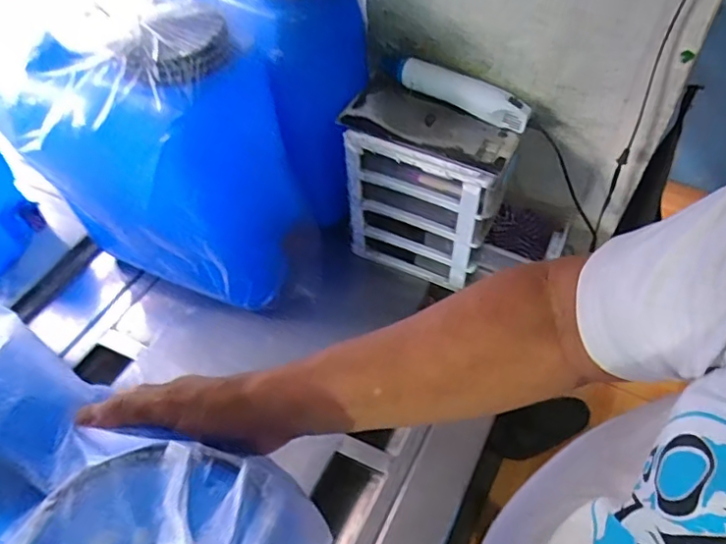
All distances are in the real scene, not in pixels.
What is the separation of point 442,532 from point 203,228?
487 mm

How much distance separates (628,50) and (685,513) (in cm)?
56.6

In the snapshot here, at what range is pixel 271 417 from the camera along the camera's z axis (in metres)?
0.397

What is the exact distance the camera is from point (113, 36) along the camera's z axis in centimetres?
59.5

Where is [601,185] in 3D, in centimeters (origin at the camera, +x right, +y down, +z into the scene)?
(35.4, -12.9, 77.7)

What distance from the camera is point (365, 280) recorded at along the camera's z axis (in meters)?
0.944

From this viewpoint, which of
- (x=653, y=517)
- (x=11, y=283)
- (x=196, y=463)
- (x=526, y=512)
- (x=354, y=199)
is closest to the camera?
(x=653, y=517)

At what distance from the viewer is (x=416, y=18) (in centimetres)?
72.6

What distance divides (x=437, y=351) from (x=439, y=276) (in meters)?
0.538

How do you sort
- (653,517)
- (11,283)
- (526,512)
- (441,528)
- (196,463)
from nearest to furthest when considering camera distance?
(653,517) → (196,463) → (526,512) → (441,528) → (11,283)

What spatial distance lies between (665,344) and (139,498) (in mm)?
275

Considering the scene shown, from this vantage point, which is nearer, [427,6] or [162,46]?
[162,46]

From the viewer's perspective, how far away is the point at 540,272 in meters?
0.364

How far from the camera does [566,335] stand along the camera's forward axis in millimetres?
348

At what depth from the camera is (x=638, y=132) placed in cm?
68.3

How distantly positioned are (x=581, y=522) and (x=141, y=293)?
786 mm

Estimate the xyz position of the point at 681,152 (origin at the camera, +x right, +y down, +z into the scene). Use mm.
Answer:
(1049, -395, 1692)

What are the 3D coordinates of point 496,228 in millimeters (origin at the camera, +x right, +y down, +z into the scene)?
(215, -69, 863)

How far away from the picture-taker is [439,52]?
749mm

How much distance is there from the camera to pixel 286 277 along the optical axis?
0.866m

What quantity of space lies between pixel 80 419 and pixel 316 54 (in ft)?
1.688

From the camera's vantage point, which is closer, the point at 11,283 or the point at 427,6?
the point at 427,6

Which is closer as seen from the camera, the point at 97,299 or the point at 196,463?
the point at 196,463
